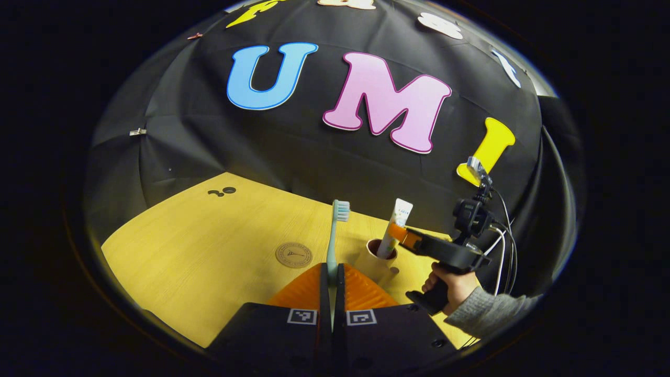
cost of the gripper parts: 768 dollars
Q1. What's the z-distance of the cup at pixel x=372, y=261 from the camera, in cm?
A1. Approximately 31.7 cm.

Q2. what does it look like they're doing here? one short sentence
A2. it looks like hand-held grippers are being used to handle a toothbrush and a tube of toothpaste.

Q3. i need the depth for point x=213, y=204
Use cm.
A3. Approximately 44.6 cm.

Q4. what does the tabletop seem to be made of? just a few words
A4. light wood or wood-effect laminate

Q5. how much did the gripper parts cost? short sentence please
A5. the gripper parts cost 768 dollars.

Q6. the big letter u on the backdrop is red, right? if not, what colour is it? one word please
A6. blue

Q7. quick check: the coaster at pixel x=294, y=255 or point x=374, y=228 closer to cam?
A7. The coaster at pixel x=294, y=255.

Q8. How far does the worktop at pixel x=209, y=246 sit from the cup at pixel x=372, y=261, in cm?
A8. Approximately 38.0 cm.

